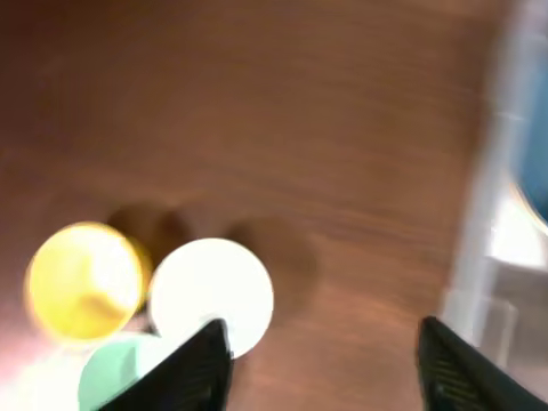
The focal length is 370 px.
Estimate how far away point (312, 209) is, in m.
0.406
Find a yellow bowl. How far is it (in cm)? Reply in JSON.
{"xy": [89, 270], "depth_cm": 41.8}
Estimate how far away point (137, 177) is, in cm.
42.4
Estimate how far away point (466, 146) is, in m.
0.398
